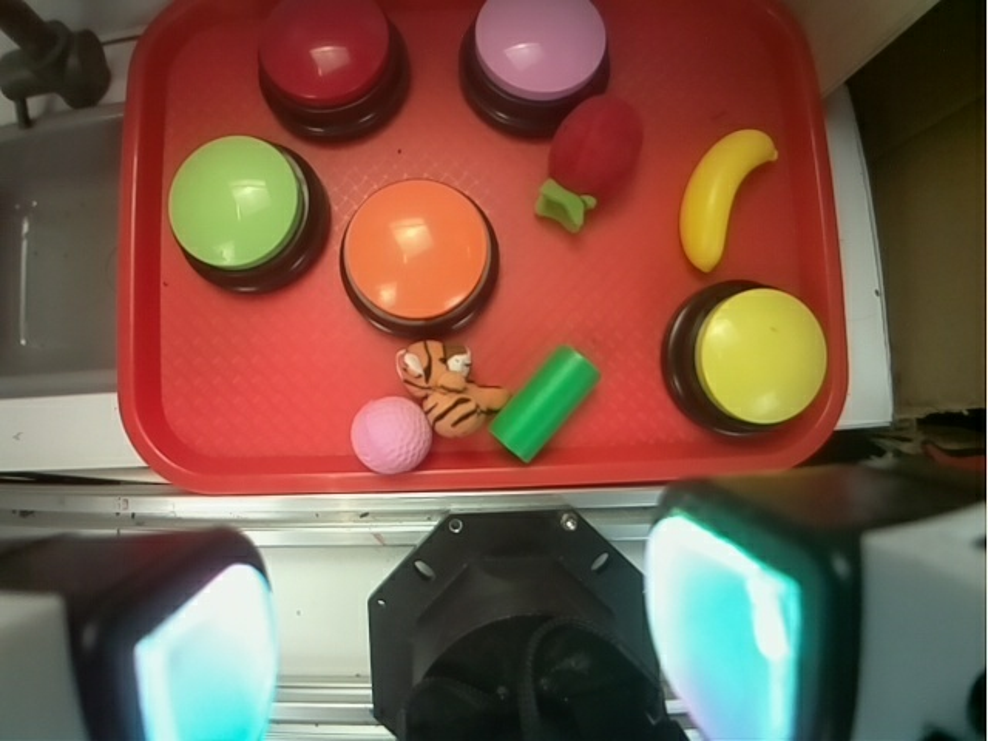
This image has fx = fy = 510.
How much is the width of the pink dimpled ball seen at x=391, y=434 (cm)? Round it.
Approx. 4 cm.
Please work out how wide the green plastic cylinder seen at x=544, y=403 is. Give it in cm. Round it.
Approx. 3 cm.
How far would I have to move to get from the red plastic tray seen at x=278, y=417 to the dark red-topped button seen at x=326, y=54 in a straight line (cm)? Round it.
Approx. 20 cm.
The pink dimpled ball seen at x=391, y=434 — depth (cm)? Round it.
Approx. 26 cm.
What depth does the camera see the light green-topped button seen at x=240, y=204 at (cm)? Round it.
Approx. 26 cm.
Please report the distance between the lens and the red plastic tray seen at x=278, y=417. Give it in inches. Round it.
Approx. 11 in.
